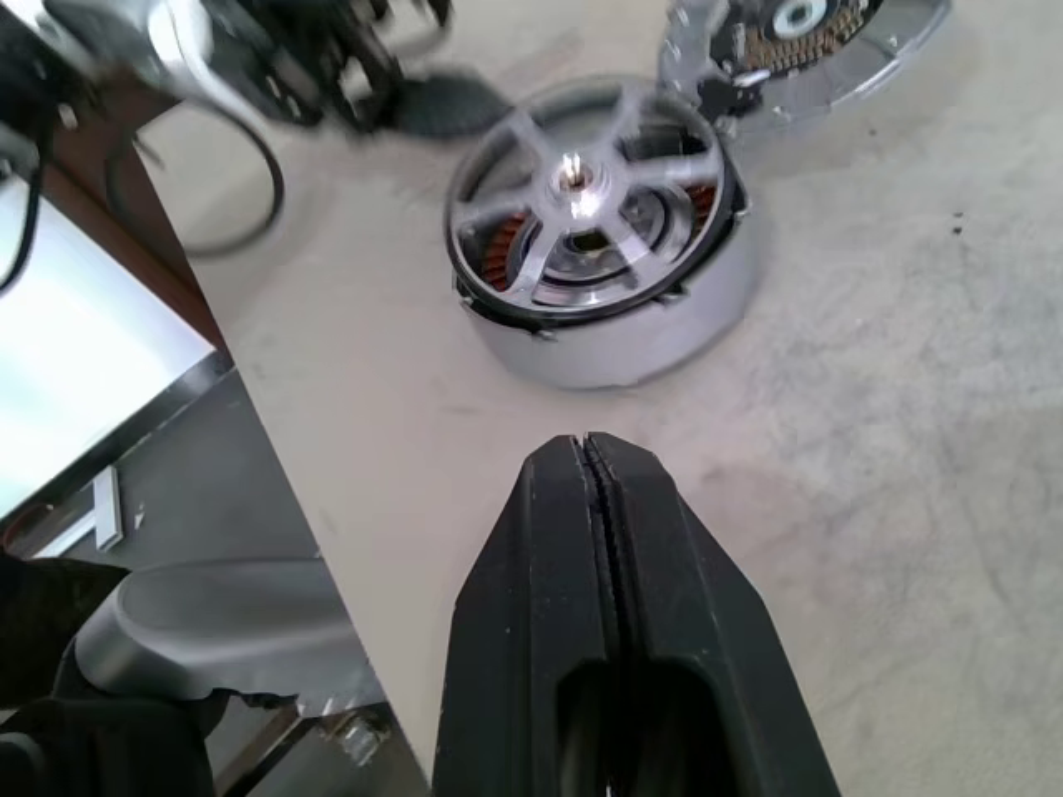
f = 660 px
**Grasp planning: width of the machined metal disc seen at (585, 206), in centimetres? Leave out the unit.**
8.2

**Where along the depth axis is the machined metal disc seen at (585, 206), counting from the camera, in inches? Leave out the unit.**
7.3

